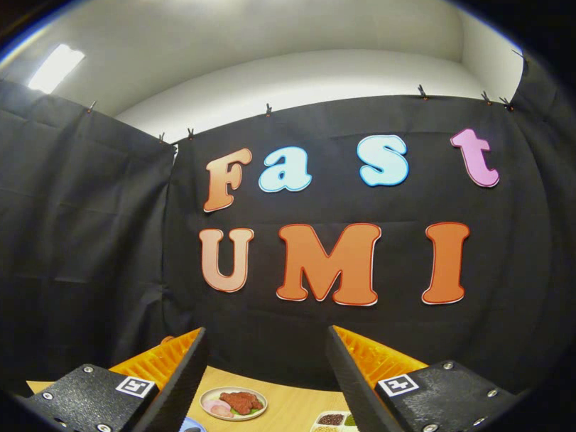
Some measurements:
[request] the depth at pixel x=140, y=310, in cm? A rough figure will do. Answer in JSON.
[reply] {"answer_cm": 85}
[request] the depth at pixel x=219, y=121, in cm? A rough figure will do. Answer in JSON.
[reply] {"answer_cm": 133}
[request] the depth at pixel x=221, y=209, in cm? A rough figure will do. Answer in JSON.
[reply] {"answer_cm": 98}
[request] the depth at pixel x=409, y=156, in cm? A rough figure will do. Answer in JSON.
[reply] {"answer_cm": 73}
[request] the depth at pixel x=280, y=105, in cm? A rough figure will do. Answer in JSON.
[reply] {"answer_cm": 115}
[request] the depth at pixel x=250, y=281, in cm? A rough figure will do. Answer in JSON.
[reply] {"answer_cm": 84}
